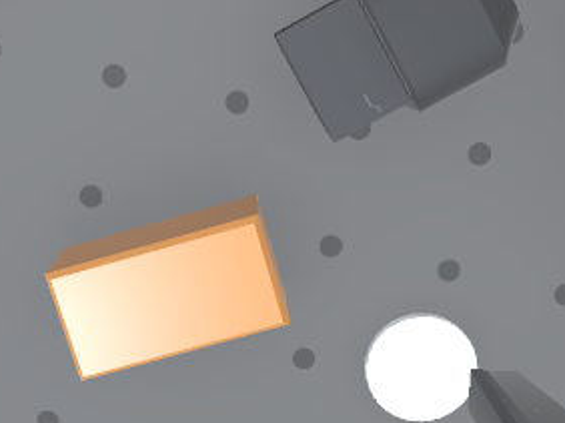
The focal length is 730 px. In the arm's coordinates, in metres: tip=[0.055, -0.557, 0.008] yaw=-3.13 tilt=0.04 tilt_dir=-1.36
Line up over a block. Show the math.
Block: pixel (167, 287)
Where the gripper would land: (176, 316)
Offset right in the picture ≈ -0.002 m
Offset up in the picture ≈ 0.006 m
Picture right, in the arm's axes = (cos(yaw), sin(yaw)) = (cos(-3.13), sin(-3.13)) = (-1.000, -0.012)
Picture up, in the arm's axes = (-sin(yaw), cos(yaw)) = (0.012, -1.000)
Move = offset right × picture right + offset up × picture up = -0.002 × (-1.000, -0.012) + 0.006 × (0.012, -1.000) = (0.002, -0.006) m
Goal = tip + move = (0.055, -0.557) + (0.002, -0.006) = (0.057, -0.563) m
Distance to move = √(0.002² + (-0.006)²) = 0.006 m
Already lined up (within 0.02 m)? 0.006 < 0.02, so yes
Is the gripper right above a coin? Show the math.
Coin: pixel (419, 367)
Where the gripper would land: (176, 316)
Offset right in the picture ≈ 0.046 m
Offset up in the picture ≈ -0.017 m
Picture right, in the arm's axes = (cos(yaw), sin(yaw)) = (cos(-3.13), sin(-3.13)) = (-1.000, -0.012)
Picture up, in the arm's axes = (-sin(yaw), cos(yaw)) = (0.012, -1.000)
Move = offset right × picture right + offset up × picture up = 0.046 × (-1.000, -0.012) + (-0.017) × (0.012, -1.000) = (-0.046, 0.016) m
Goal = tip + move = (0.055, -0.557) + (-0.046, 0.016) = (0.009, -0.541) m
Distance to move = √((-0.046)² + 0.016²) = 0.049 m
Lined up (within 0.02 m)? 0.049 ≥ 0.02, so no
